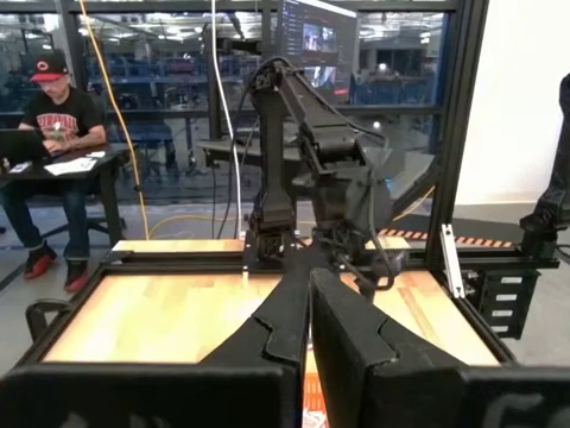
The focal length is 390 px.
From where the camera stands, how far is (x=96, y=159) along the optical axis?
6.559ft

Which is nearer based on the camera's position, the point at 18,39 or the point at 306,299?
the point at 306,299

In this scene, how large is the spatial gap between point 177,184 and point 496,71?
290.5 centimetres

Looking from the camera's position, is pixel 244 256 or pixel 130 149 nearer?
pixel 244 256

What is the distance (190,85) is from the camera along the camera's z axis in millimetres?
3368

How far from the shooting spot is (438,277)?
778mm

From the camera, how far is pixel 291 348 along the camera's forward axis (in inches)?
2.42

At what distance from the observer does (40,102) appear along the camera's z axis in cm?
202.9

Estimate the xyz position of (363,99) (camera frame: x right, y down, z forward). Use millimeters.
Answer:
(725, -1056, 3574)

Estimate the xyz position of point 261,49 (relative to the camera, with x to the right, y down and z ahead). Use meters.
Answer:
(-0.084, -0.591, 1.382)

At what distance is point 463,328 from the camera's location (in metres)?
0.635

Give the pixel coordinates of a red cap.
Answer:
(48,68)

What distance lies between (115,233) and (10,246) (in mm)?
1148

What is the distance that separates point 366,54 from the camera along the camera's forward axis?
3.447 metres

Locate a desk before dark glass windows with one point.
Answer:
(29,174)

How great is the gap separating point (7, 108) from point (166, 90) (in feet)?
4.595

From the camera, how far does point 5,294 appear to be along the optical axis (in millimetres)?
2187

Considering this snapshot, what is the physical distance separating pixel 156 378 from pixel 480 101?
3693 mm

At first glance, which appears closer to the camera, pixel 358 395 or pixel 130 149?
pixel 358 395
